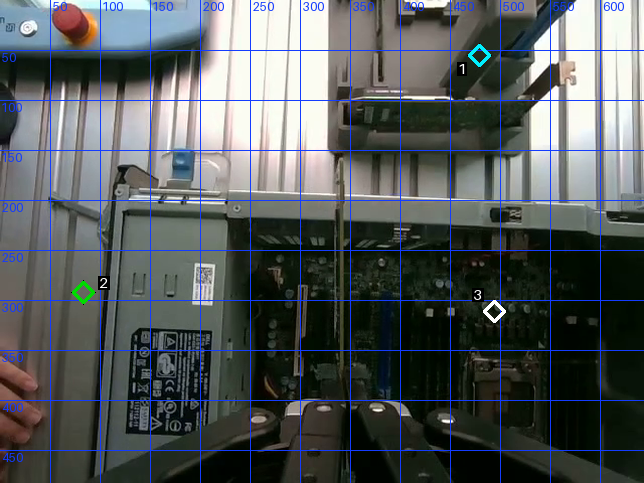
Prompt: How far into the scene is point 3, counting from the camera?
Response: 0.388 metres

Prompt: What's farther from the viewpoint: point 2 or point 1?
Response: Point 2

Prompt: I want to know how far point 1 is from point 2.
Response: 0.443 metres

